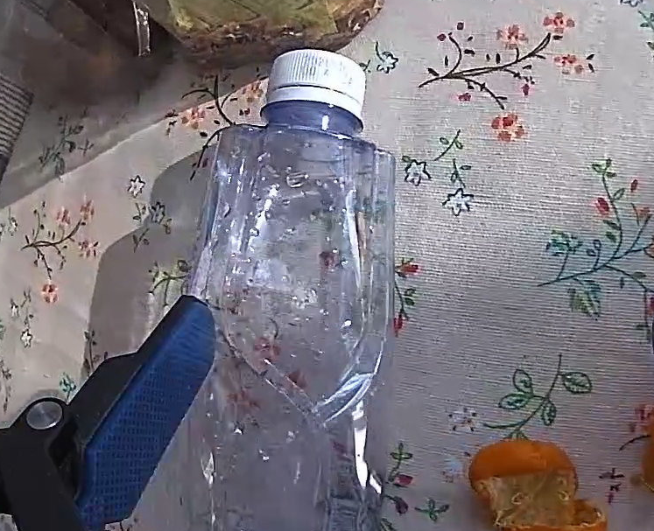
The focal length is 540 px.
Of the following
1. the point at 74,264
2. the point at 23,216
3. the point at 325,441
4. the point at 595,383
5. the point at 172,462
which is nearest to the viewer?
the point at 595,383

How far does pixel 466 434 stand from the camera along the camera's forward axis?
0.523 ft

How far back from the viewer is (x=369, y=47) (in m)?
0.191

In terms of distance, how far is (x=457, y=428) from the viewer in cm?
16.1

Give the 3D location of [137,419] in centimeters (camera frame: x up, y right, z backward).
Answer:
(-2.8, -3.4, -8.9)

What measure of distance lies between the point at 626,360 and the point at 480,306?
4.9cm

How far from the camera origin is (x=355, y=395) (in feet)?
0.567

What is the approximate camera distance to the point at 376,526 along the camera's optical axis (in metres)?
0.166

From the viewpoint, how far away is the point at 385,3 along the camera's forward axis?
192 mm

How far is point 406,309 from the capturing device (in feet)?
0.563

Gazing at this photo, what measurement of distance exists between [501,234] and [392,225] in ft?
0.114

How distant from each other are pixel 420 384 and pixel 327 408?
0.032 metres

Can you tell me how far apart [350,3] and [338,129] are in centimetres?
6.6

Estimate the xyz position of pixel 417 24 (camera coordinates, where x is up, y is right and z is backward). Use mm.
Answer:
(89, 32, -185)

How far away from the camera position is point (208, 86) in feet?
0.711

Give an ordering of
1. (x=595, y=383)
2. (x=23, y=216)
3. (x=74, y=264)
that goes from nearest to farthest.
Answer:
(x=595, y=383)
(x=74, y=264)
(x=23, y=216)

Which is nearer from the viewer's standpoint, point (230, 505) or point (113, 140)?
point (230, 505)

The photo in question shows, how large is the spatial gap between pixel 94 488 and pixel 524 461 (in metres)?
0.111

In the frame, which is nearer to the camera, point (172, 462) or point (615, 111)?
point (615, 111)

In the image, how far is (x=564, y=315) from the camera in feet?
0.499

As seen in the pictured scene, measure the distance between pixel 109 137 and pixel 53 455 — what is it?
19.4cm

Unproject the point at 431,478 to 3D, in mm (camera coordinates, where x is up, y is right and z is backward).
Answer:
(-69, 30, -162)

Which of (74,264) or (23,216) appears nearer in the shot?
(74,264)
